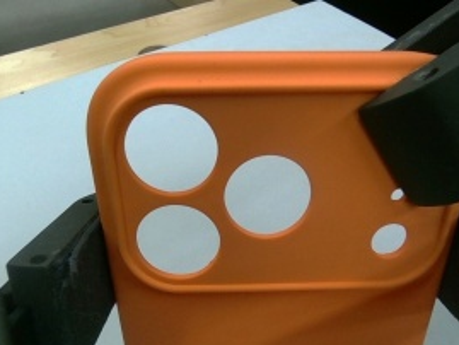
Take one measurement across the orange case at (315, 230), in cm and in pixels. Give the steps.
True span ≈ 7.0 cm
Opposite edges: (107, 232), (451, 229)
Apparent span = √((451 - 107)² + (232 - 229)²) = 344 px
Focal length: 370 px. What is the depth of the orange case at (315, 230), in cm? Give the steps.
Depth = focal length · true span / apparent span = 370 · 7.0 / 344 = 7.5 cm
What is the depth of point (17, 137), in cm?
28.3
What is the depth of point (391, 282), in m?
0.076
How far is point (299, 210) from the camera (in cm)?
26.6
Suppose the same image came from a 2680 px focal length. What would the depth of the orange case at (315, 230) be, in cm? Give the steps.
Depth = focal length · true span / apparent span = 2680 · 7.0 / 344 = 54.5 cm
